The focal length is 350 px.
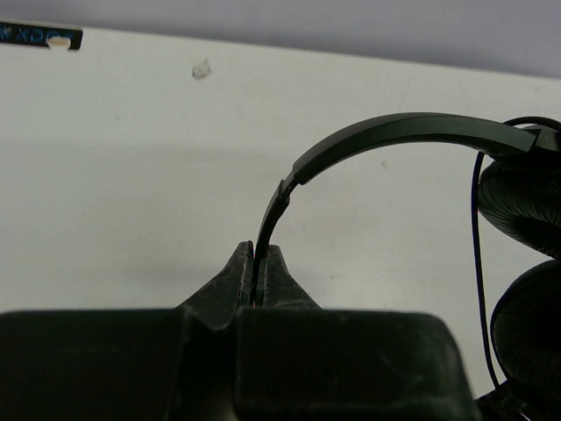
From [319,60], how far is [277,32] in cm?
6.9

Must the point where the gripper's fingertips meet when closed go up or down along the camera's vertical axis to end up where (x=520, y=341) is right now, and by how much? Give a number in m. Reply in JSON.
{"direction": "down", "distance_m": 0.043}

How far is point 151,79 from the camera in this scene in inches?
17.06

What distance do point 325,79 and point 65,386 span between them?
494 mm

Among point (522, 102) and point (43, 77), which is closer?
point (43, 77)

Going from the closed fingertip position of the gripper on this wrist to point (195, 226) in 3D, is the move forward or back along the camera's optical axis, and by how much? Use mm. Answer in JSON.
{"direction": "forward", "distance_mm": 238}

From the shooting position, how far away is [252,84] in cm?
45.3

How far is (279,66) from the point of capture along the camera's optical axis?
18.42 inches

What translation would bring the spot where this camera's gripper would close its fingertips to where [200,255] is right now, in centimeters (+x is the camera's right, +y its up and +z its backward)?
(-7.6, -2.9, -22.9)

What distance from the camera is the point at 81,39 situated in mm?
435

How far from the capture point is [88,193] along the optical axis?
0.380 metres

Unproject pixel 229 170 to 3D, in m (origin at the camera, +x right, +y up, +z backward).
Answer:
(-0.053, 0.052, -0.413)

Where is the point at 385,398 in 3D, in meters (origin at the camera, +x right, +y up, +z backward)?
(0.010, -0.016, -0.030)

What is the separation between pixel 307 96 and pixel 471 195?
0.255 meters

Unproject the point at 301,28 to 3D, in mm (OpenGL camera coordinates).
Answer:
(38, 249, -460)

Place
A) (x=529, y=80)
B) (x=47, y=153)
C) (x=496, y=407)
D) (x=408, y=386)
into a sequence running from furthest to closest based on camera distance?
1. (x=529, y=80)
2. (x=47, y=153)
3. (x=496, y=407)
4. (x=408, y=386)

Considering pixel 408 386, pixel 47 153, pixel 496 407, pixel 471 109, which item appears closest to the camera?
pixel 408 386

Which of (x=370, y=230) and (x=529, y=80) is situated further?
(x=529, y=80)

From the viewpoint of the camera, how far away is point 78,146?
0.394 meters

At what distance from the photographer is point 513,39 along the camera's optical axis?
0.471 metres

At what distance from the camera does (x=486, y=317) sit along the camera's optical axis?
1.333 feet

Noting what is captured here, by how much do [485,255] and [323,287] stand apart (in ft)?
0.710

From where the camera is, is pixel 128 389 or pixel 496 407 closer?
pixel 128 389

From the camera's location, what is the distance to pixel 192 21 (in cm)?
44.9

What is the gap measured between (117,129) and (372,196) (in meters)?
0.321

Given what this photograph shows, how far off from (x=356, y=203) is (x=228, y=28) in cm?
28.9

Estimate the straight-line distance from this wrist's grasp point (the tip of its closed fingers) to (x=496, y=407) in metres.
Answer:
0.135
